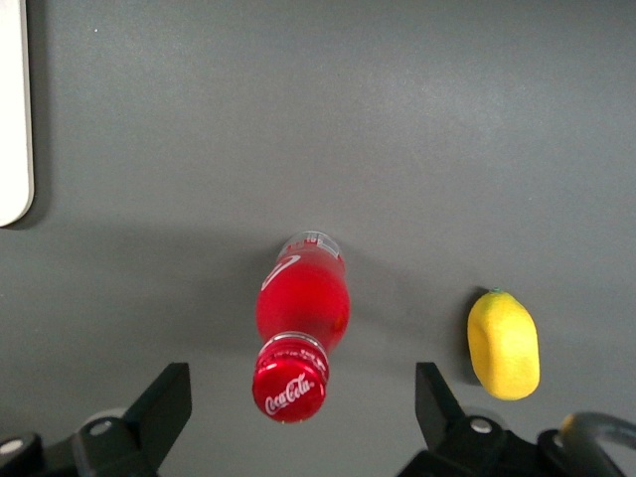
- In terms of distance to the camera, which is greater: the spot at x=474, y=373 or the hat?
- Not in frame
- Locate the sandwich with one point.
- Not found
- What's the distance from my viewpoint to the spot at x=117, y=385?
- Roughly 332 mm
